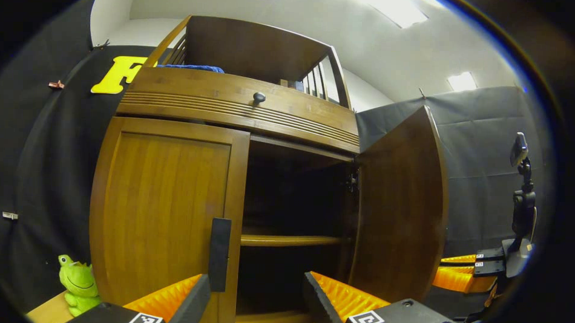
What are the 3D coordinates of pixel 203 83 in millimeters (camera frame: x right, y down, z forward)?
(-172, -199, 362)

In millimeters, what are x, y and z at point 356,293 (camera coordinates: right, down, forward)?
(53, 98, 98)

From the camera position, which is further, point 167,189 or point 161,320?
point 167,189

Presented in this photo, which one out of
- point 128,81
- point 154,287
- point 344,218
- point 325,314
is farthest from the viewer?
point 128,81

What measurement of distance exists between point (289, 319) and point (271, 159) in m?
0.527

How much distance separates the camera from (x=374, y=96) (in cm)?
208.3

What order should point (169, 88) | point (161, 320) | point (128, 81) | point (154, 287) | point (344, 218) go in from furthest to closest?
point (128, 81) > point (344, 218) > point (169, 88) > point (154, 287) > point (161, 320)

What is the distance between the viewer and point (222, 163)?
1.112 ft

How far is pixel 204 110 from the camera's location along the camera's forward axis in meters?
0.344

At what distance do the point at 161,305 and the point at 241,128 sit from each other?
1.176 ft

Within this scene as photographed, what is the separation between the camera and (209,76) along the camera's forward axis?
37.4 cm

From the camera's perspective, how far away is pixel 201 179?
1.033ft

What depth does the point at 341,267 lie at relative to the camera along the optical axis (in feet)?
1.330

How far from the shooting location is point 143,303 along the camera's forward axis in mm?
60

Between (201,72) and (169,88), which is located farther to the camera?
(201,72)

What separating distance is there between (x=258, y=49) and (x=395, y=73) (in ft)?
6.435

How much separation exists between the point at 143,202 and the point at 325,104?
0.483 m

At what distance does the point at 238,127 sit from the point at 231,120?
0.021 m

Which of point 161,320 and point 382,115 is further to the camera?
point 382,115

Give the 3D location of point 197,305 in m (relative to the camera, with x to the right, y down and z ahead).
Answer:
(-0.058, 0.113, 0.087)

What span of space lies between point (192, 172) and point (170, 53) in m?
0.534

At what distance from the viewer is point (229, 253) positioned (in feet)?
0.973

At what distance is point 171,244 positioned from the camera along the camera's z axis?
25.9 cm
